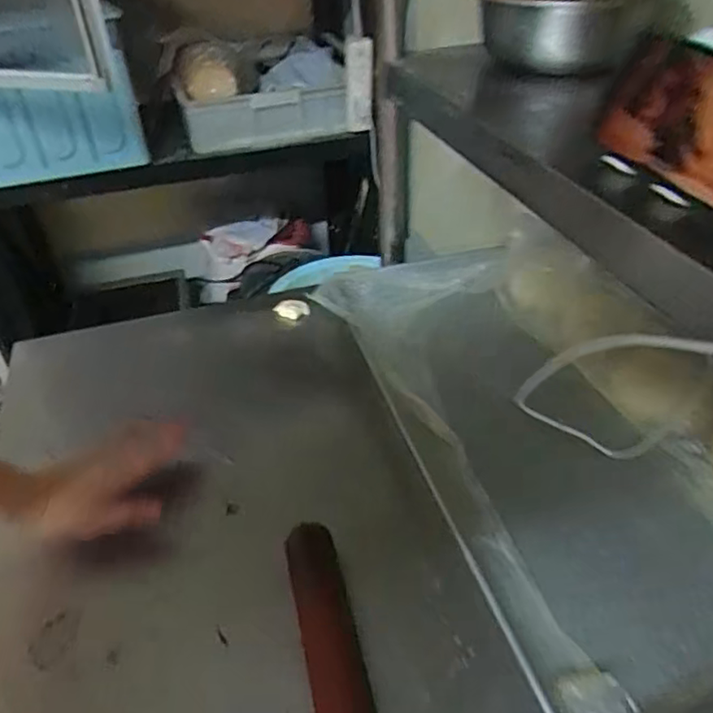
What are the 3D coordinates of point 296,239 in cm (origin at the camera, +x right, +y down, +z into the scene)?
(-21.3, -41.6, 217.7)

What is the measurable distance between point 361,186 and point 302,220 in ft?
1.190

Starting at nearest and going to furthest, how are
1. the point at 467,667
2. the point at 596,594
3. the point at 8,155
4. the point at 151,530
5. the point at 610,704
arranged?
the point at 610,704, the point at 467,667, the point at 596,594, the point at 151,530, the point at 8,155

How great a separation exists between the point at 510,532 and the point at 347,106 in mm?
1126

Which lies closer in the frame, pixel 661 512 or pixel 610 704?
pixel 610 704

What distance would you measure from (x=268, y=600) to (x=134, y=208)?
1226 mm

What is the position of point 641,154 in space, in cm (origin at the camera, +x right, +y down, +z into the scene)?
(18.9, -13.4, 40.7)

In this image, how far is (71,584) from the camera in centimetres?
51.4

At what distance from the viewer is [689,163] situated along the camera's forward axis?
37.2 centimetres

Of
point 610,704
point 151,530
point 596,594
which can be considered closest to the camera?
point 610,704

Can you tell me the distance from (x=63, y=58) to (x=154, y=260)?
1.119 metres

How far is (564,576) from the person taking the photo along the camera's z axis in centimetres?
51.6

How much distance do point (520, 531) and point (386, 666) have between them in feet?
0.564

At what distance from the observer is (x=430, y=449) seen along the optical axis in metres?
0.561

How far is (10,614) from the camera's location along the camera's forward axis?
0.512 m

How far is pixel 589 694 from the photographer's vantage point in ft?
1.342

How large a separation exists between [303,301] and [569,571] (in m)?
0.479

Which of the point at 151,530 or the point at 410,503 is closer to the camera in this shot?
the point at 151,530

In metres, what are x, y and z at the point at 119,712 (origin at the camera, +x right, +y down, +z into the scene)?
(-0.172, 0.259, 0.440)

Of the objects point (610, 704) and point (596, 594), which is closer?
point (610, 704)

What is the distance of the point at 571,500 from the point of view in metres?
0.559

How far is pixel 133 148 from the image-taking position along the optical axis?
1.393m

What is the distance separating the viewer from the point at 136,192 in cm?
143.6
